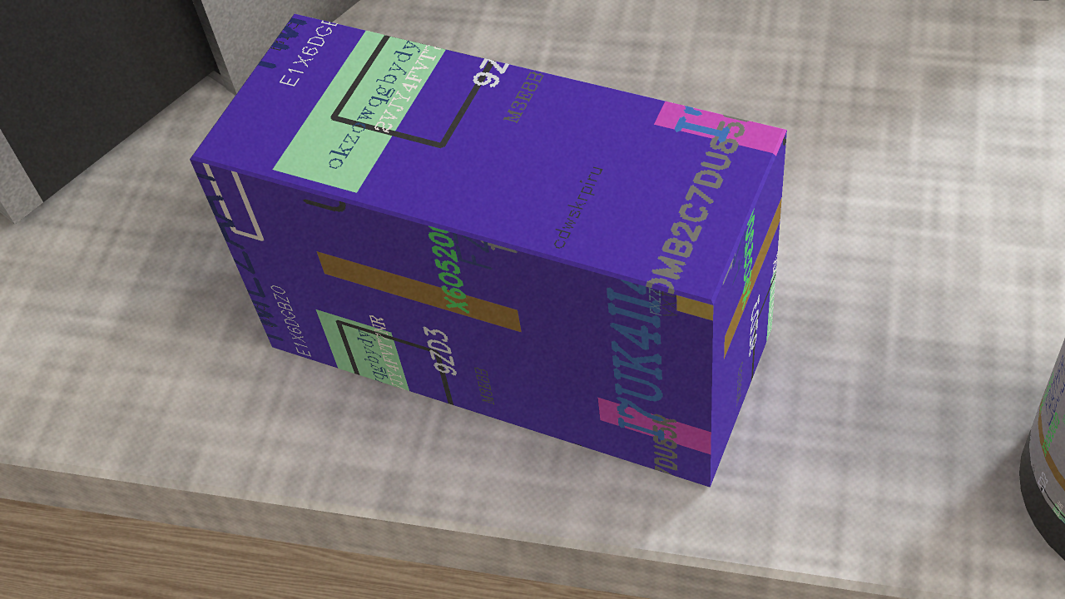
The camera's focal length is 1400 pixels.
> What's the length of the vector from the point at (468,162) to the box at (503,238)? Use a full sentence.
The distance separating the point at (468,162) and the box at (503,238) is roughly 1.1 inches.
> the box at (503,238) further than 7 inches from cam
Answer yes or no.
Yes
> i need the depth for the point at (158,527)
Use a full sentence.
From where the picture was taken, the point at (158,527) is about 58.3 inches away.
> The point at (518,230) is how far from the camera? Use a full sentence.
The camera depth at the point at (518,230) is 13.4 inches.
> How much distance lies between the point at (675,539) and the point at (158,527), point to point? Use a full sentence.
The Euclidean distance from the point at (675,539) to the point at (158,527) measures 46.9 inches.
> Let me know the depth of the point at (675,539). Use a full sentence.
In camera coordinates, the point at (675,539) has a depth of 15.2 inches.
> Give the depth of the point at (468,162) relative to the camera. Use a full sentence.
The camera depth at the point at (468,162) is 14.0 inches.
